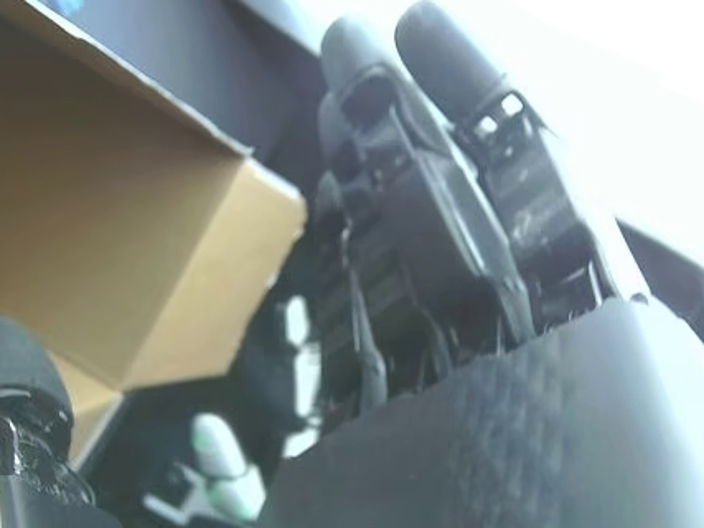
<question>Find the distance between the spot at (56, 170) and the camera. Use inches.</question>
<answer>About 12.0 in</answer>
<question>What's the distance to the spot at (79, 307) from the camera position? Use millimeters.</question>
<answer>About 284 mm</answer>
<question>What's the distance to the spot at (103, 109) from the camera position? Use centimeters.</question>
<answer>About 30.6 cm</answer>
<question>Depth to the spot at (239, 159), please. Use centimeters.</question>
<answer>About 28.2 cm</answer>
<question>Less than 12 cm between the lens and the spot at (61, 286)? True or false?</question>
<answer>False</answer>
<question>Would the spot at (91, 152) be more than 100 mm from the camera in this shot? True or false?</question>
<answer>True</answer>
